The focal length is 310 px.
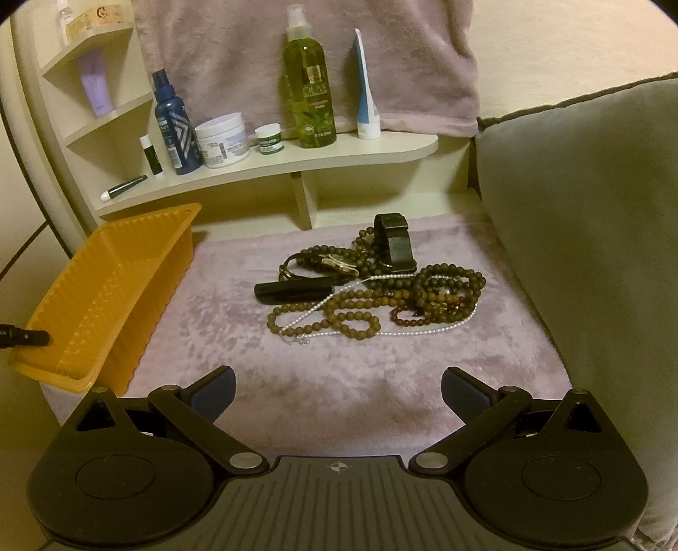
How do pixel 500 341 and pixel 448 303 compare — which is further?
pixel 448 303

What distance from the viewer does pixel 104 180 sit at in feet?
1.274

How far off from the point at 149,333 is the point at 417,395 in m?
0.269

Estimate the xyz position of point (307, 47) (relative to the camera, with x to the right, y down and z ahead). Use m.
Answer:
(-0.033, -0.269, 0.272)

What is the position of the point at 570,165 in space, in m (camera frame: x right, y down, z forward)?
(0.191, -0.103, 0.191)

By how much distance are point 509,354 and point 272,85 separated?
0.398 meters

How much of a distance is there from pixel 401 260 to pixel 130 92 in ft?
1.516

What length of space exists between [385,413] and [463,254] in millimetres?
197

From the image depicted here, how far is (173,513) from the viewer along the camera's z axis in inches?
1.47

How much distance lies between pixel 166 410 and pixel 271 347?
0.666ft

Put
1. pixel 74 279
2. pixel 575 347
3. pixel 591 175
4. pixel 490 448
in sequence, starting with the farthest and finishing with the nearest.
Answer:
pixel 74 279 > pixel 575 347 > pixel 591 175 > pixel 490 448

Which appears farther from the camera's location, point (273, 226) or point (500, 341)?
point (273, 226)

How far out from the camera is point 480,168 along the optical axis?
1.131ft

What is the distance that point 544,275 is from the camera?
0.236 metres

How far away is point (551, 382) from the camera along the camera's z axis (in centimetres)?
20.5

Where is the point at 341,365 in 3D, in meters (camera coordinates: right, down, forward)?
(0.004, 0.060, 0.252)

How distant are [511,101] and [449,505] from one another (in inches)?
19.47

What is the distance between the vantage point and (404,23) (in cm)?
26.1

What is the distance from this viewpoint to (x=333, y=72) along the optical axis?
317mm

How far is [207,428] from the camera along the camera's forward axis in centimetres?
6.7

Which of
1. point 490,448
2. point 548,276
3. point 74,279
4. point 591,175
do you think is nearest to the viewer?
point 490,448

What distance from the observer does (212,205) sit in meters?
0.463

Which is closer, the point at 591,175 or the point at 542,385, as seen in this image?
the point at 591,175
